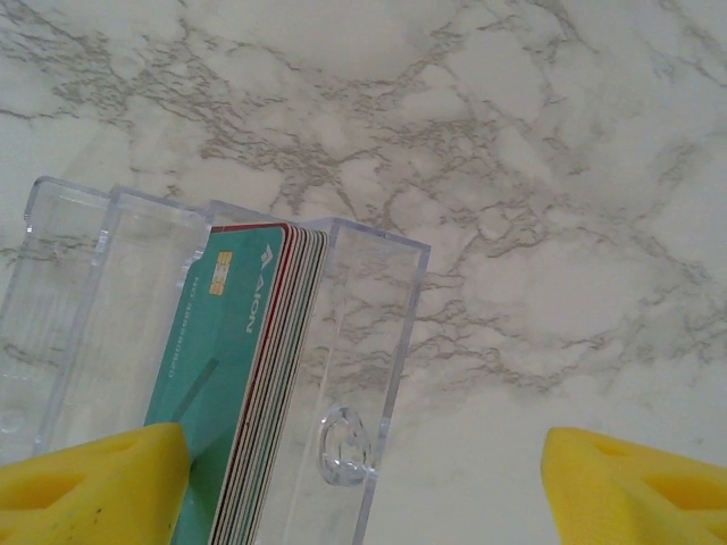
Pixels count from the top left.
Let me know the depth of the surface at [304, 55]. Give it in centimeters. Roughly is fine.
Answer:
About 19 centimeters from the camera.
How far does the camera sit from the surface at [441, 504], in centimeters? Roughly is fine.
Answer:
21 centimeters or so.
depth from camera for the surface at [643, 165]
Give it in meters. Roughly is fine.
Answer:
That's 0.26 meters.
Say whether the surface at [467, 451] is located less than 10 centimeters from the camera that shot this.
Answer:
nope
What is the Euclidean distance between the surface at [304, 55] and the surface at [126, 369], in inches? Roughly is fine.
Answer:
I'd say 6 inches.
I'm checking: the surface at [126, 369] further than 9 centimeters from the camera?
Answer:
yep
